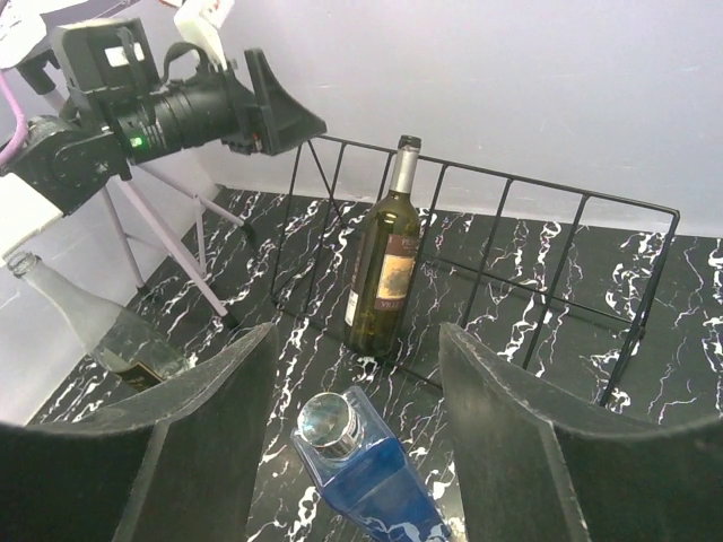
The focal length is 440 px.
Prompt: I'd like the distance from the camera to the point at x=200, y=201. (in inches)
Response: Around 31.3 inches.

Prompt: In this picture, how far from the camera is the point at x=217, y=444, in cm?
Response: Around 8.8 centimetres.

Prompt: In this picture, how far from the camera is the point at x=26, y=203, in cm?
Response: Around 35.3 centimetres.

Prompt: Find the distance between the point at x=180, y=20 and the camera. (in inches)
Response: Around 15.7 inches.

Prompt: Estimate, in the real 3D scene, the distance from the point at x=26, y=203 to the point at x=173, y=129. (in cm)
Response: Around 13.5 centimetres.

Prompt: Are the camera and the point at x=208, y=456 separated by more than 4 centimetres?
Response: Yes.

